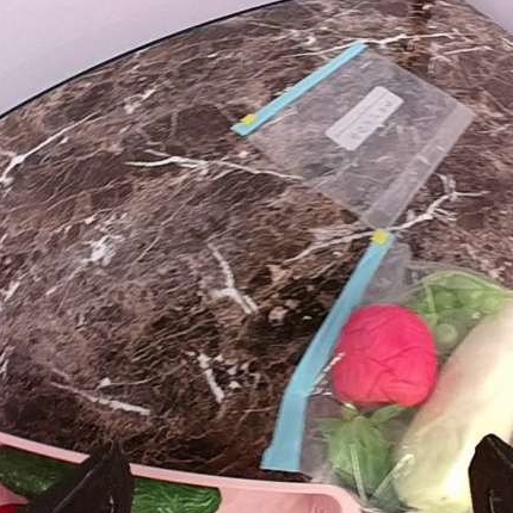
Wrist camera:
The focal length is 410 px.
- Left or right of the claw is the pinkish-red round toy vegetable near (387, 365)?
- Right for the pinkish-red round toy vegetable near (387, 365).
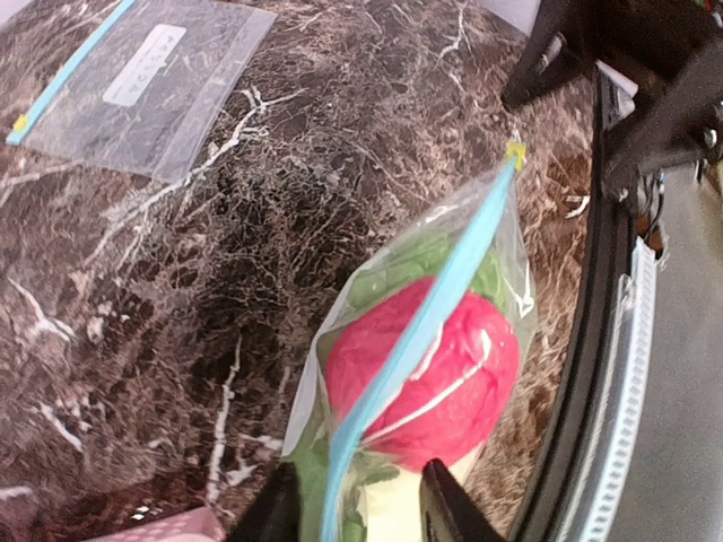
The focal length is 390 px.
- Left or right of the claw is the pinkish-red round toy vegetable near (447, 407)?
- Right for the pinkish-red round toy vegetable near (447, 407).
